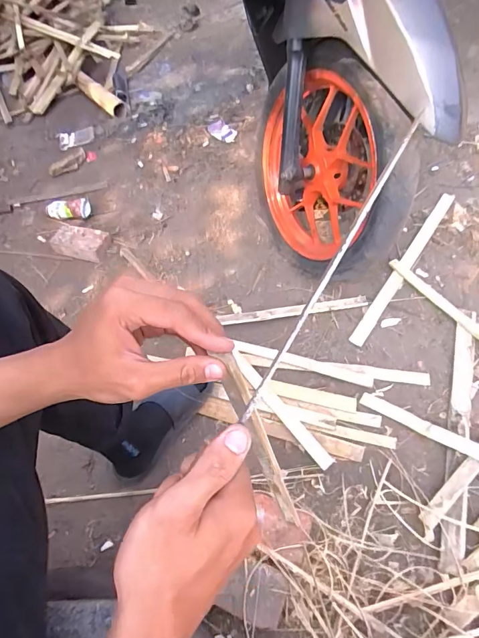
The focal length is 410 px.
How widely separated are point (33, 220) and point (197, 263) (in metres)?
0.556

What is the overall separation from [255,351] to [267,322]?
0.275ft

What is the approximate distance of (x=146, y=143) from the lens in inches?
55.03

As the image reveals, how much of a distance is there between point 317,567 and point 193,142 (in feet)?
4.148

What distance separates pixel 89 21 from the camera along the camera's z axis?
1880 millimetres

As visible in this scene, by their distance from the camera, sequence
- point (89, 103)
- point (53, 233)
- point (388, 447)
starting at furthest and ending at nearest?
point (89, 103) > point (53, 233) > point (388, 447)

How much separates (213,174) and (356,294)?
2.077 feet

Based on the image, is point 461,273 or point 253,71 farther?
point 253,71

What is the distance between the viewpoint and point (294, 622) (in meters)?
0.653

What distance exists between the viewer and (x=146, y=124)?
1477mm

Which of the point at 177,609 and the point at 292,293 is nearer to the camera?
the point at 177,609

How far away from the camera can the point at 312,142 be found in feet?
2.929

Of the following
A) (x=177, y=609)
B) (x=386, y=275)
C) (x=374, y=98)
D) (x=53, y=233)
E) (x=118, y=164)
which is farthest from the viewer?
(x=118, y=164)

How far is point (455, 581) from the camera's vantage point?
2.089 feet

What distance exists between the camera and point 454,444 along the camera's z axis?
0.758m

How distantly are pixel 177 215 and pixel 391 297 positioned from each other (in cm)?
63.7

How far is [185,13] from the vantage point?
1.915 metres

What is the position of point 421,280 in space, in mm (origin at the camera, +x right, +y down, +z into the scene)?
(446, -94, 1007)

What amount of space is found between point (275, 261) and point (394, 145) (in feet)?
1.436

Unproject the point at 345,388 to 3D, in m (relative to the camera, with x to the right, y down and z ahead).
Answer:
(0.222, 0.147, 0.860)

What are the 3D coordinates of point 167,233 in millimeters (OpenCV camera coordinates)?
(-209, -248, 1194)

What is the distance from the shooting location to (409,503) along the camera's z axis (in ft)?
2.379

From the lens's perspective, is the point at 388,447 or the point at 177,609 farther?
the point at 388,447
